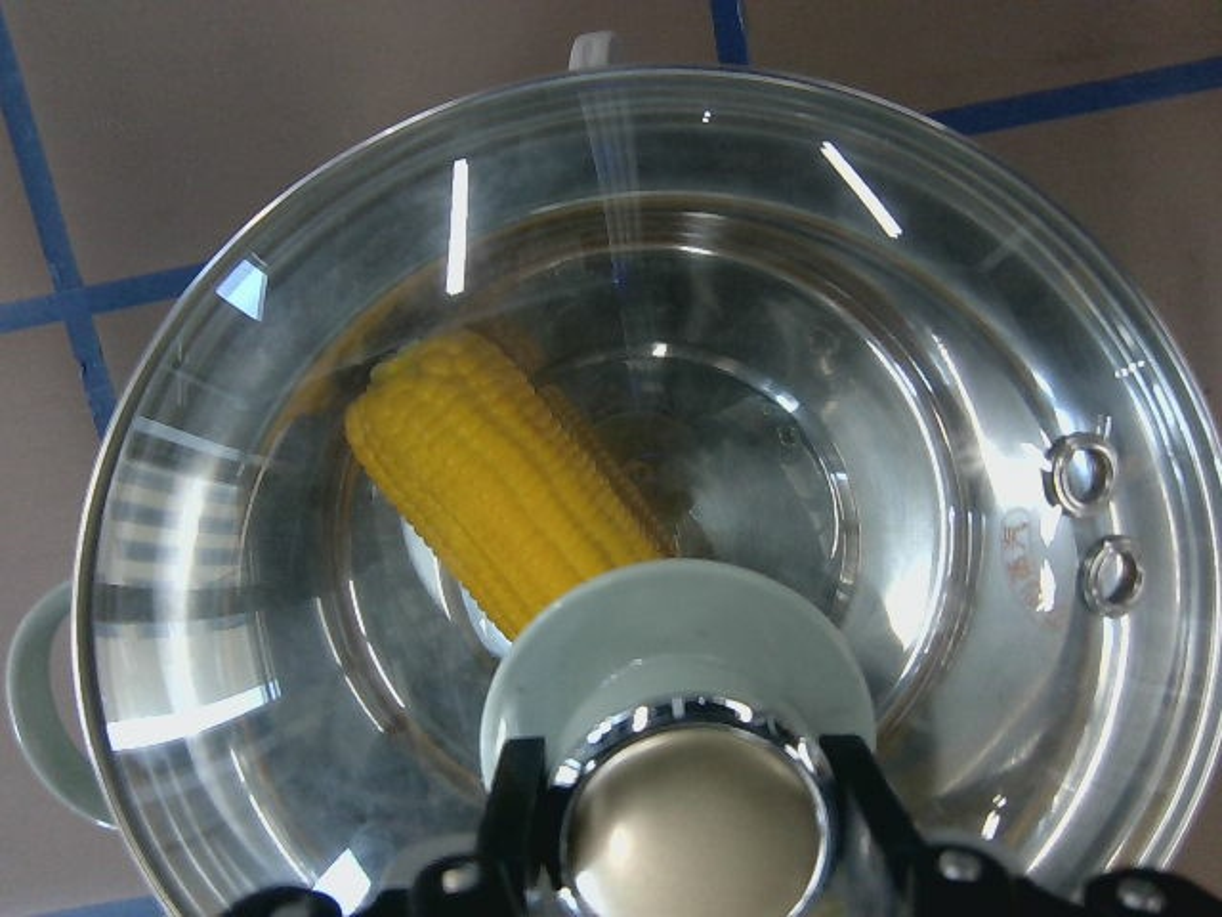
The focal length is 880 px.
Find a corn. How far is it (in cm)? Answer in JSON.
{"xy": [497, 490], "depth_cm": 22.3}
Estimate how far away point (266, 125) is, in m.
0.294
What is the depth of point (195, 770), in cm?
19.6
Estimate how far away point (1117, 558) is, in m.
0.193
